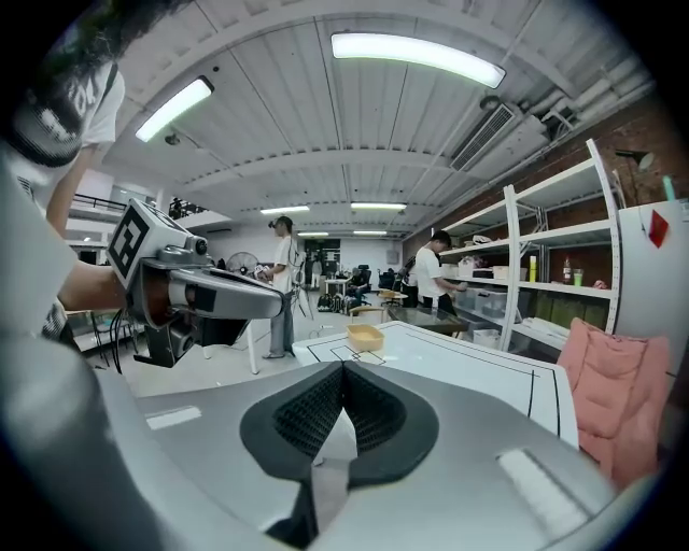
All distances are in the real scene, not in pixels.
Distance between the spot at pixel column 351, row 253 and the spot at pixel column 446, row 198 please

Around 3.32 m.

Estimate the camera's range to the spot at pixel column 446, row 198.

Around 3.47 m.

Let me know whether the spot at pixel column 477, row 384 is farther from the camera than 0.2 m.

Yes.

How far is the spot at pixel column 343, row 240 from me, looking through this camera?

Around 5.52 m.

